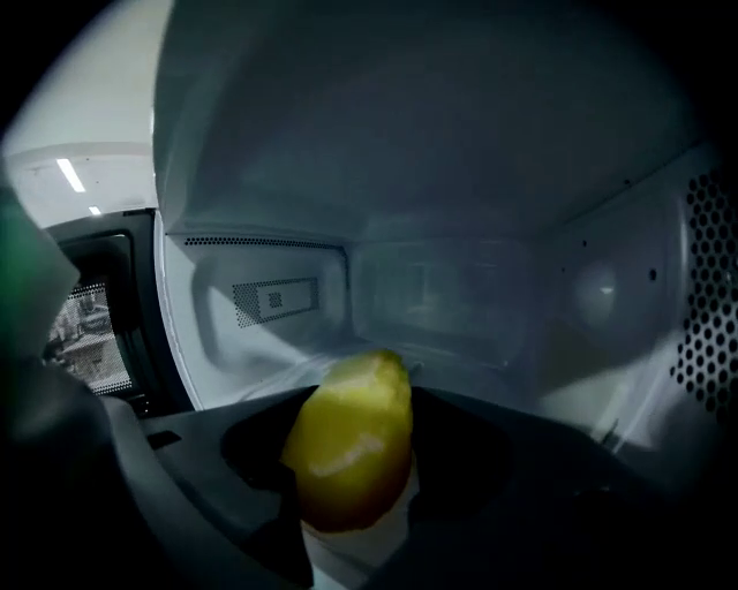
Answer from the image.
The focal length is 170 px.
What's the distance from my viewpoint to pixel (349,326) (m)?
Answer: It's about 0.290 metres away.
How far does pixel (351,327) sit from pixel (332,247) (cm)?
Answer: 13.7 centimetres or so.
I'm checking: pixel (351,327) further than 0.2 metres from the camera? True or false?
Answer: true
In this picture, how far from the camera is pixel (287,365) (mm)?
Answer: About 194 millimetres from the camera.
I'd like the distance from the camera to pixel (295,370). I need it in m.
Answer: 0.192 metres, roughly.
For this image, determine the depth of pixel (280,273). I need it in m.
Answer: About 0.203 metres from the camera.
